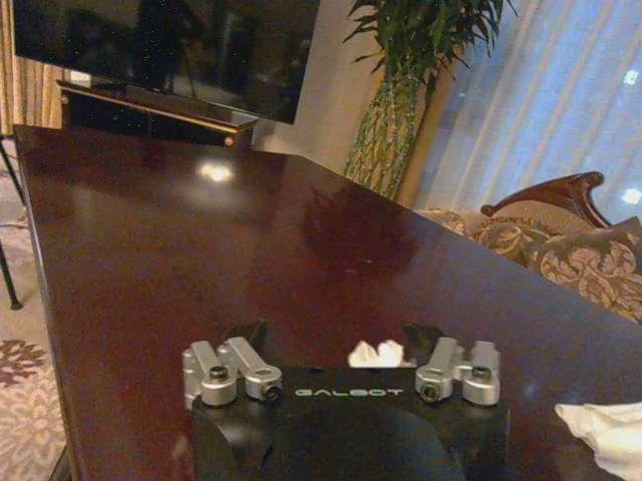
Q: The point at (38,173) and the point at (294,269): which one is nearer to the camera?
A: the point at (294,269)
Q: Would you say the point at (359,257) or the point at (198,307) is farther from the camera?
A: the point at (359,257)
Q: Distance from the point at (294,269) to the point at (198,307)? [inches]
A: about 3.7 inches
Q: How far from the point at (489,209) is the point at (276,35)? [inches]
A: about 58.0 inches
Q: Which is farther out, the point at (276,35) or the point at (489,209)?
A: the point at (276,35)
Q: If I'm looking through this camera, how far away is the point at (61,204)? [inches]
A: about 12.5 inches
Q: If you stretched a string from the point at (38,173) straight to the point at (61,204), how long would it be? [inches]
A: about 3.3 inches
